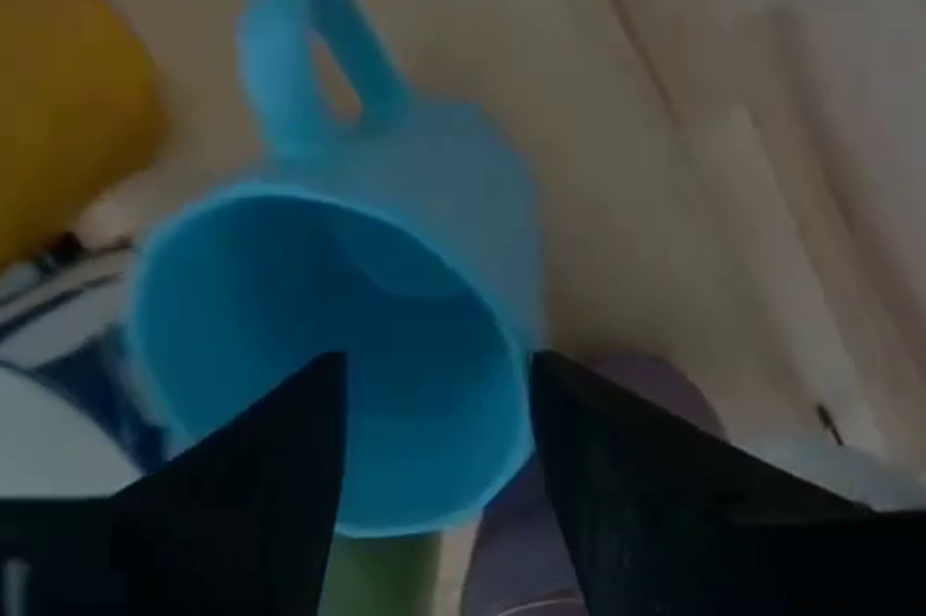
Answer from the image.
(1) Camera view: the handle at column 303, row 62 left or right of the gripper?
1. left
2. right
Solution: 1.
(2) I'd like the distance from the camera to the handle at column 303, row 62.
1. 0.057m
2. 0.110m
Solution: 2.
